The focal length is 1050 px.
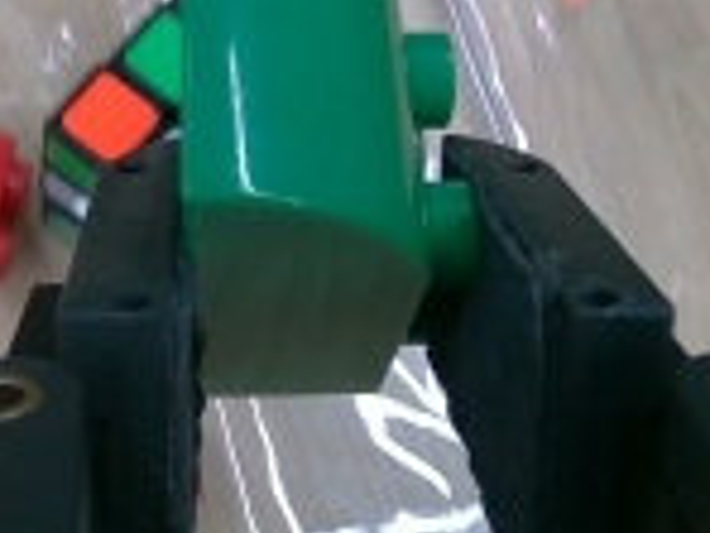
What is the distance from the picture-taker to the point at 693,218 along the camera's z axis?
30.9 cm

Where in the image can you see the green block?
(295, 122)

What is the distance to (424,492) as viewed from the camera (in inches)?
10.55

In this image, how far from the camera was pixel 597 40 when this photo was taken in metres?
0.308

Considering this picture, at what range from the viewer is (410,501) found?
26.6cm

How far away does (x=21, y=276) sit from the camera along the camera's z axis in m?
0.241

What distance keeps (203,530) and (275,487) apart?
0.020 m

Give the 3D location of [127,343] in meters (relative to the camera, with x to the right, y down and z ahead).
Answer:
(-0.015, 0.005, 0.069)

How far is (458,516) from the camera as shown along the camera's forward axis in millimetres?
270

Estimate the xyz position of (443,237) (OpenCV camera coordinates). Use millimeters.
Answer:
(7, -2, 87)

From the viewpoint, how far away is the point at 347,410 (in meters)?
0.265

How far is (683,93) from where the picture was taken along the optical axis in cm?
31.5

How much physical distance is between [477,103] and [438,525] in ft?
0.365
